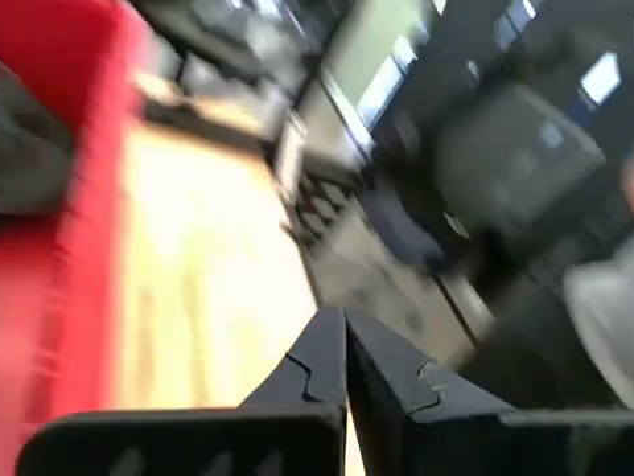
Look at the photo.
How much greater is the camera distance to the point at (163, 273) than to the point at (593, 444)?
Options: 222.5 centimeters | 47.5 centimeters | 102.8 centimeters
47.5 centimeters
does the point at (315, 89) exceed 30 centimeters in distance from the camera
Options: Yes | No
Yes
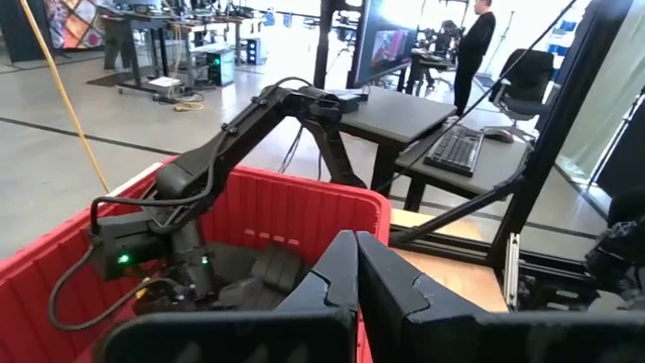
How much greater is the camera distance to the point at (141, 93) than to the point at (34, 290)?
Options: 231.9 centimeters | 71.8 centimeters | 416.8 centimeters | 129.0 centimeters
416.8 centimeters
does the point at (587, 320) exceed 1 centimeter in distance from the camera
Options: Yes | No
Yes
